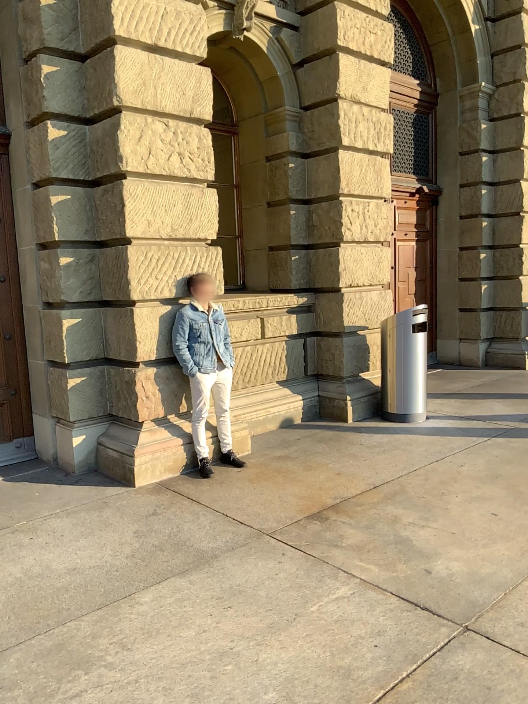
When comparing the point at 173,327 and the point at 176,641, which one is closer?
the point at 176,641

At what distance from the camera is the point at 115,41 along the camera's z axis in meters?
4.62

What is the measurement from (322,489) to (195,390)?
1.33 m

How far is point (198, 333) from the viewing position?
16.1 feet

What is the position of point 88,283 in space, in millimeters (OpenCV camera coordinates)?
(-1492, -520, 4973)

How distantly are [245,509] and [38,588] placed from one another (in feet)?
4.94

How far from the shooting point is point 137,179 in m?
4.75

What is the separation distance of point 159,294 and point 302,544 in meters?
2.39

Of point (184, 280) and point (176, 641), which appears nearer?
point (176, 641)

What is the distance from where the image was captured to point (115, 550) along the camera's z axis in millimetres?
3586

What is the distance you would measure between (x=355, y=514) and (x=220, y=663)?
172cm

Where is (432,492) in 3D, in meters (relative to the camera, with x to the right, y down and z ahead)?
(1.27, 1.11, 4.37)

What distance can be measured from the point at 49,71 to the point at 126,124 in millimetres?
737

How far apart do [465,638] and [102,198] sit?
13.3 ft

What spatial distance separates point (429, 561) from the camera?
3.32 m

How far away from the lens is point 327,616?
2.84m

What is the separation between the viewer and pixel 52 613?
2.95 m

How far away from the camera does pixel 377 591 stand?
9.93 ft

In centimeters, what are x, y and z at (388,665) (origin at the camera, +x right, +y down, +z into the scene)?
(53, 137, 249)

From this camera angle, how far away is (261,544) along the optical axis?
11.9 feet
